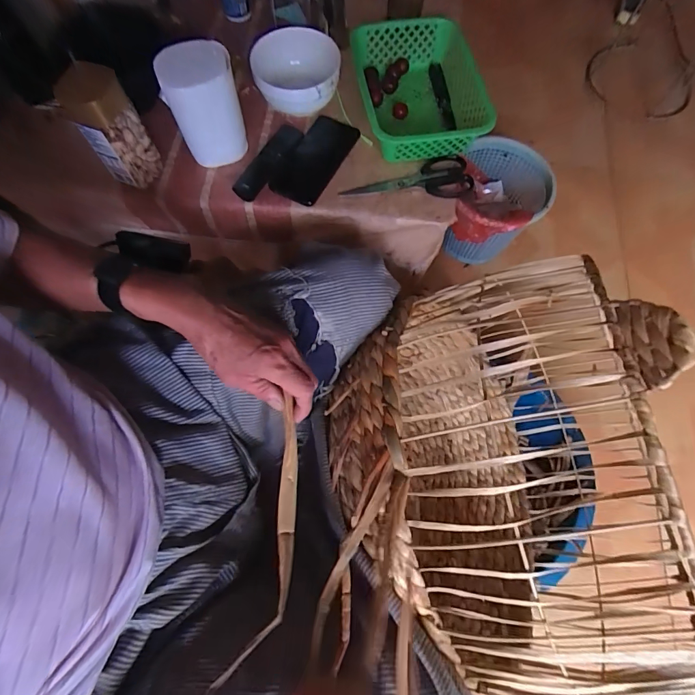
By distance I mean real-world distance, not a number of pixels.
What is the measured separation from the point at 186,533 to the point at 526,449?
2.184 feet

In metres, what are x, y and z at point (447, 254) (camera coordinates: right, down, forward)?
(0.261, -0.241, 1.018)

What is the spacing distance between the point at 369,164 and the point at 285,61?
0.226 meters

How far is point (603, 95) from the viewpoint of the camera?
1.210m

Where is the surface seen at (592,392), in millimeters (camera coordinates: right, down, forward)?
(457, 83, 728)

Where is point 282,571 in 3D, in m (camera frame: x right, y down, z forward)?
(-0.062, 0.212, 0.371)

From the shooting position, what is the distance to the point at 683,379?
3.087ft

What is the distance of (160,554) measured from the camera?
1.139 feet

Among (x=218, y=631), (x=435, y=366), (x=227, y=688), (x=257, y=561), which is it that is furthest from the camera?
(x=435, y=366)

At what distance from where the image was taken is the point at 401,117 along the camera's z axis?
2.074ft

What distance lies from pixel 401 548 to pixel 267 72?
0.721m

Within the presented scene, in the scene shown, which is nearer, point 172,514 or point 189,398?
point 172,514

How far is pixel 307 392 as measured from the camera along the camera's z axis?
0.388 meters

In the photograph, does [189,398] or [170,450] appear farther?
[189,398]

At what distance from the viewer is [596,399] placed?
725 mm

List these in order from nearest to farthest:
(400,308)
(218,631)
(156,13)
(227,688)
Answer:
(227,688) → (218,631) → (400,308) → (156,13)

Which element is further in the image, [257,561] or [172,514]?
[257,561]

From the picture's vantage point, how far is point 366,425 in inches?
16.92

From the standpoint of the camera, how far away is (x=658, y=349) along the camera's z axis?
32.6 centimetres

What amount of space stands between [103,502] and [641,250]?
1.314 m

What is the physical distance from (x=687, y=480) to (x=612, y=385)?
44.4 centimetres

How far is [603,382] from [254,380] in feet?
2.127

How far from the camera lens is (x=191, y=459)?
1.349ft
